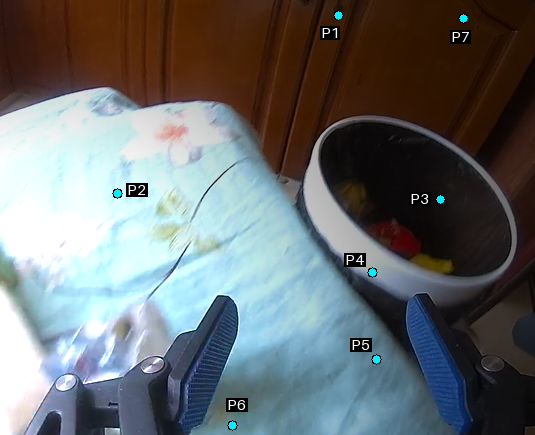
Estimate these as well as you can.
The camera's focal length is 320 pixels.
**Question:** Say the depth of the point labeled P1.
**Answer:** 54 centimeters

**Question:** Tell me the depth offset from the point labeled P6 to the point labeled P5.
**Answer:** 3 centimeters

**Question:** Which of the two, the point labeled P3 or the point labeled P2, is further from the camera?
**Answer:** the point labeled P3

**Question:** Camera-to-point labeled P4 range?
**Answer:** 19 centimeters

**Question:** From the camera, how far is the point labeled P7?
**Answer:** 45 centimeters

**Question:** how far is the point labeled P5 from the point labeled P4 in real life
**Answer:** 5 centimeters

